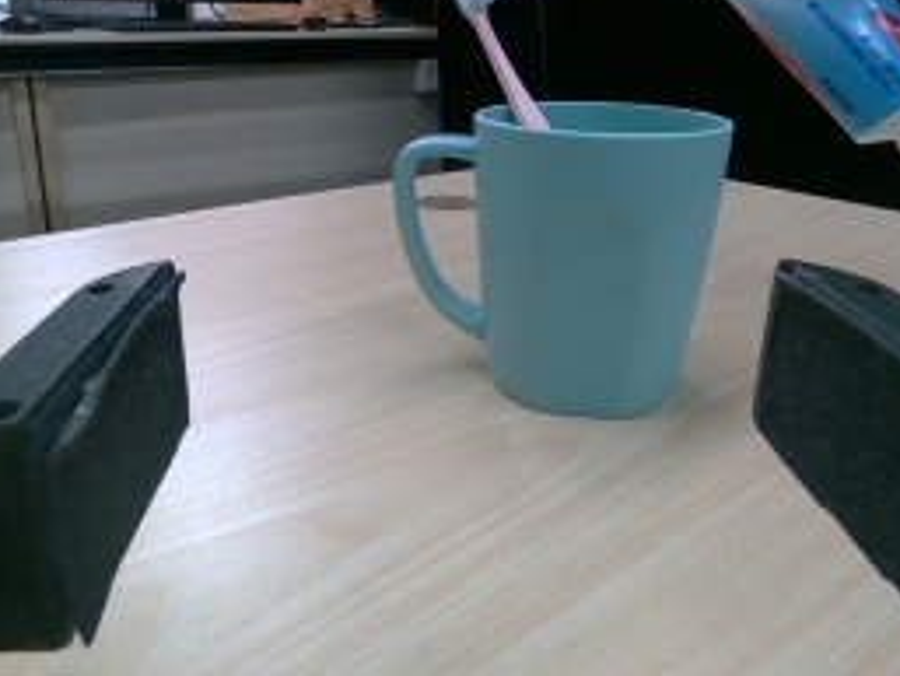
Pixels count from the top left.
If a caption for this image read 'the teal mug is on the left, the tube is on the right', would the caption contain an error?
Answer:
no
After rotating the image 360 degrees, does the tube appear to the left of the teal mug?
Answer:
no
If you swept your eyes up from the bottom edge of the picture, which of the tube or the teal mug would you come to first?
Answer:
the teal mug
